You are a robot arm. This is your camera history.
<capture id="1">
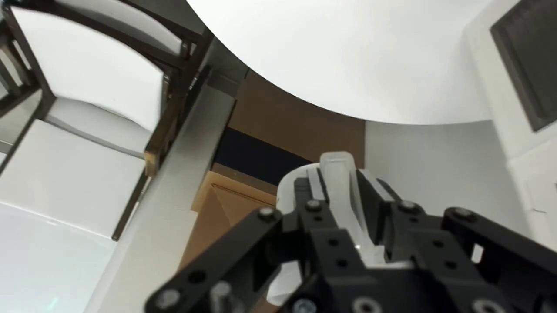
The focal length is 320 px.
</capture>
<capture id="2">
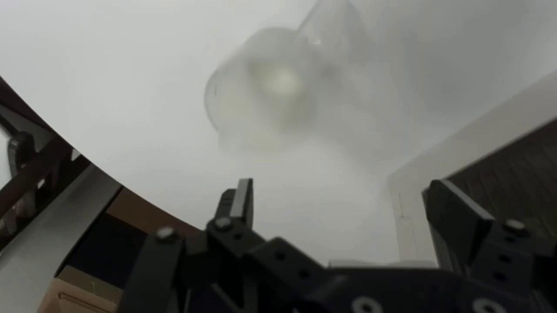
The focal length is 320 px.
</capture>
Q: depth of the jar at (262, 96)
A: Maybe 32.2 cm.
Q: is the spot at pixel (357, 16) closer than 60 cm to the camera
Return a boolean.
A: True
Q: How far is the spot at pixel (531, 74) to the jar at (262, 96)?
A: Just about 23.0 cm.
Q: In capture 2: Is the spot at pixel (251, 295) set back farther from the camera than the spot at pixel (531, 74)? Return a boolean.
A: False
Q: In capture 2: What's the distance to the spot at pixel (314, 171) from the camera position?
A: Looks like 37.6 cm.
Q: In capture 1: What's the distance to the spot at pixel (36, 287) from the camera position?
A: Maybe 112.5 cm.
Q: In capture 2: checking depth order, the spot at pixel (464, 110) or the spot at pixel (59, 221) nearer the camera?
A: The spot at pixel (464, 110).
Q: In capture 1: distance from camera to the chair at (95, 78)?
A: Roughly 108.7 cm from the viewpoint.
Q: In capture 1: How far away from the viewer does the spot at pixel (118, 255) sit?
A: Close to 116.7 cm.
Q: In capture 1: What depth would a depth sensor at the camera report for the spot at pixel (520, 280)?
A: I'd estimate 10.1 cm.
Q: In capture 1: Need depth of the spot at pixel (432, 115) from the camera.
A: I'd say 66.0 cm.
